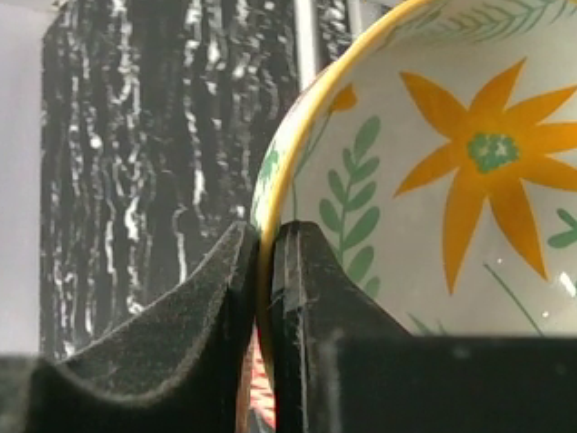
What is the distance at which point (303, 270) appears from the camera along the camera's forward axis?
113 millimetres

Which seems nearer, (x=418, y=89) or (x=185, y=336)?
(x=185, y=336)

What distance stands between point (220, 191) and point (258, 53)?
109 millimetres

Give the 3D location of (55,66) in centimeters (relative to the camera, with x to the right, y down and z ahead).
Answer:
(-30.0, -19.5, 91.4)

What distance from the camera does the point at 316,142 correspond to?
0.176 meters

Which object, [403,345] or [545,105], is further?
[545,105]

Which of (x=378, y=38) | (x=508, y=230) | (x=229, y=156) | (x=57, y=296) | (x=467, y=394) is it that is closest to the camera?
(x=467, y=394)

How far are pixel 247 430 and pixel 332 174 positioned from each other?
1.145ft

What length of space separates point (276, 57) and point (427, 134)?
0.333 m

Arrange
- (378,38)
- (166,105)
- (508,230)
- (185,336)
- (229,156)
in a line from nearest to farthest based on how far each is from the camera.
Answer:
(185,336) → (378,38) → (508,230) → (229,156) → (166,105)

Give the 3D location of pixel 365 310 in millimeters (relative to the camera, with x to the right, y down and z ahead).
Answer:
(10, 12, 95)

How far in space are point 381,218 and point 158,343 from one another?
116 mm

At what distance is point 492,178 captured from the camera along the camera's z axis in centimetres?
19.8

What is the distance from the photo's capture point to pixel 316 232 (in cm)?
13.4

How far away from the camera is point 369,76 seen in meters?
0.175

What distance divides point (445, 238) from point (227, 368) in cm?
11.2

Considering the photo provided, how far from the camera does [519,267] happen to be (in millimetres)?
201

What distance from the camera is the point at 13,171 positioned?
91.4 centimetres

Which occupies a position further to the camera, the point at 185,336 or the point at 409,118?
the point at 409,118

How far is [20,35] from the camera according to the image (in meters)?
0.958

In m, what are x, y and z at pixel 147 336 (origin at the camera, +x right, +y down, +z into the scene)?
(-0.017, 0.014, 0.086)

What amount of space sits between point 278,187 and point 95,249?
64.1cm

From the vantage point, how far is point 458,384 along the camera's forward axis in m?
0.034
